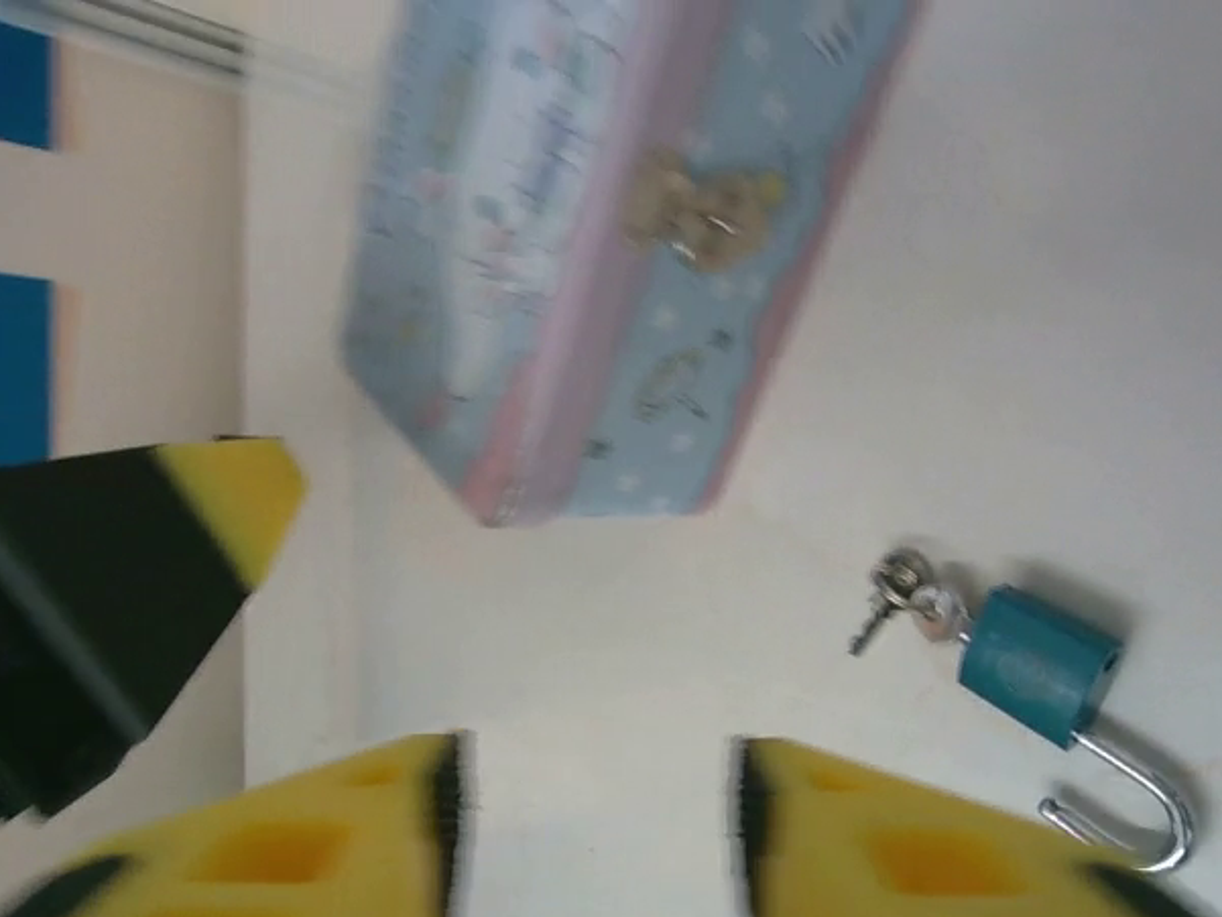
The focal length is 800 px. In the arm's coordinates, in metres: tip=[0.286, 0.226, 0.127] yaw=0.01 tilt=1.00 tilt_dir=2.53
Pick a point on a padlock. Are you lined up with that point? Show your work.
Padlock: at (1040, 667)
Going straight down, the gripper lands at: (1014, 673)
Offset right in the image ≈ 0.005 m
Offset up in the image ≈ 0.002 m
Image right, in the arm's axes = (cos(yaw), sin(yaw)) = (cos(0.01), sin(0.01)) = (1.000, 0.010)
Image up, in the arm's axes = (-sin(yaw), cos(yaw)) = (-0.010, 1.000)
Move = offset right × image right + offset up × image up = 0.005 × (1.000, 0.010) + 0.002 × (-0.010, 1.000) = (0.005, 0.002) m
New position = tip + move = (0.286, 0.226) + (0.005, 0.002) = (0.291, 0.228) m
Length of the move = √(0.005² + 0.002²) = 0.005 m
Lined up (within 0.02 m)? 0.005 < 0.02, so yes
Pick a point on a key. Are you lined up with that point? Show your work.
Key: at (899, 602)
Going straight down, the gripper lands at: (1014, 673)
Offset right in the image ≈ -0.031 m
Offset up in the image ≈ 0.011 m
Image right, in the arm's axes = (cos(yaw), sin(yaw)) = (cos(0.01), sin(0.01)) = (1.000, 0.010)
Image up, in the arm's axes = (-sin(yaw), cos(yaw)) = (-0.010, 1.000)
Move = offset right × image right + offset up × image up = -0.031 × (1.000, 0.010) + 0.011 × (-0.010, 1.000) = (-0.031, 0.011) m
New position = tip + move = (0.286, 0.226) + (-0.031, 0.011) = (0.255, 0.237) m
Length of the move = √((-0.031)² + 0.011²) = 0.033 m
Lined up (within 0.02 m)? 0.033 ≥ 0.02, so no
